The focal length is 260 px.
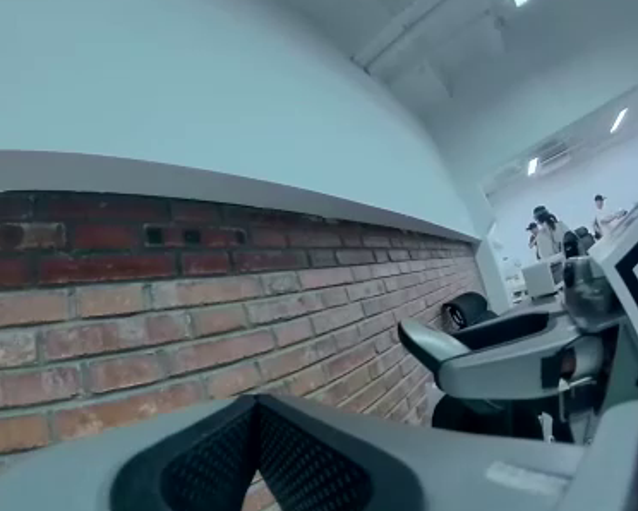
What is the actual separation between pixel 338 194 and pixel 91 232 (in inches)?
21.64

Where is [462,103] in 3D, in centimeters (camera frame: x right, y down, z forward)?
(172.1, -172.3, 277.4)

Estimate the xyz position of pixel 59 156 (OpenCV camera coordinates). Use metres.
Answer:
(-0.318, -0.138, 0.214)

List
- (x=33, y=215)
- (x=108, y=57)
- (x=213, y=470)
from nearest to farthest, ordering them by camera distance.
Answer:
(x=213, y=470)
(x=33, y=215)
(x=108, y=57)

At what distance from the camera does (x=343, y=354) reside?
669 millimetres

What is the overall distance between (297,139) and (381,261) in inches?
22.29

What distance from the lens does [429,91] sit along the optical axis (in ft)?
8.728

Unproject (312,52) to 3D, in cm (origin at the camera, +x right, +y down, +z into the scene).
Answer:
(2.3, -100.0, 113.3)

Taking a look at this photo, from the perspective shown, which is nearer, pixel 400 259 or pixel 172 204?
pixel 172 204

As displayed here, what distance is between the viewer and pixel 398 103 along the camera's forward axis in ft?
7.313

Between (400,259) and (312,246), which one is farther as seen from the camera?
(400,259)

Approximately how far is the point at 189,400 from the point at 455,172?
3251mm

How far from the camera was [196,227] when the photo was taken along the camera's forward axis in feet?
1.571

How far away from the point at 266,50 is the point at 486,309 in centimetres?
158.9

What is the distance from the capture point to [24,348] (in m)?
0.192

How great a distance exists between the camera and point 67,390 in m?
0.219

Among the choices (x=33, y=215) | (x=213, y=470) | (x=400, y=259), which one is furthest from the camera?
(x=400, y=259)

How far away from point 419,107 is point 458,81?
636mm

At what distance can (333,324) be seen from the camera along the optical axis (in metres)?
0.678

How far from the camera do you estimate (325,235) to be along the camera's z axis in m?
0.793

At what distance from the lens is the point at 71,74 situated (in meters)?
0.244

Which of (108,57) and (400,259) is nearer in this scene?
(108,57)

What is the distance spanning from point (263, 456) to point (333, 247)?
0.729 meters
